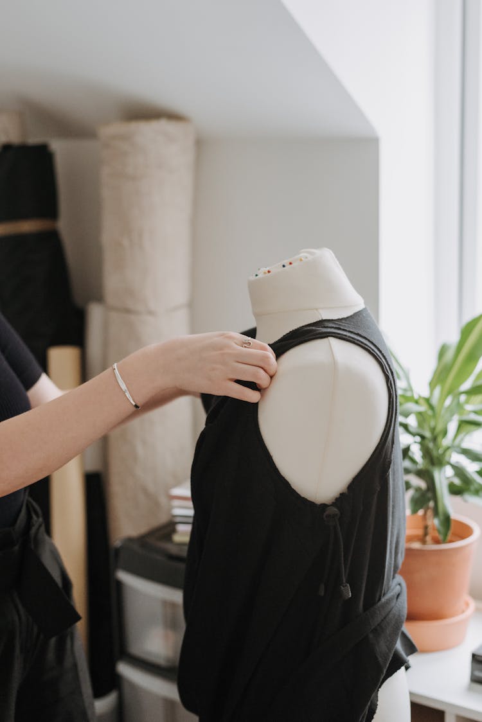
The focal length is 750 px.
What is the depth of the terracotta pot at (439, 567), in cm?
158.5
